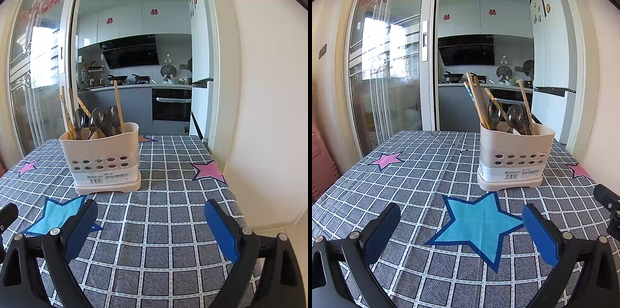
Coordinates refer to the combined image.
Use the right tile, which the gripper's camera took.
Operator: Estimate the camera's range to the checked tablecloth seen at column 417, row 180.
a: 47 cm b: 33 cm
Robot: b: 33 cm
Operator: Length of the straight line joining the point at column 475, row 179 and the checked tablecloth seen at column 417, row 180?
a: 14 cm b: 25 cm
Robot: a: 14 cm
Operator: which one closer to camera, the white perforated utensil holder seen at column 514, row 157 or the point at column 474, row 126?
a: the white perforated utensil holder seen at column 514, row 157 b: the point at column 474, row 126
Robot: a: the white perforated utensil holder seen at column 514, row 157
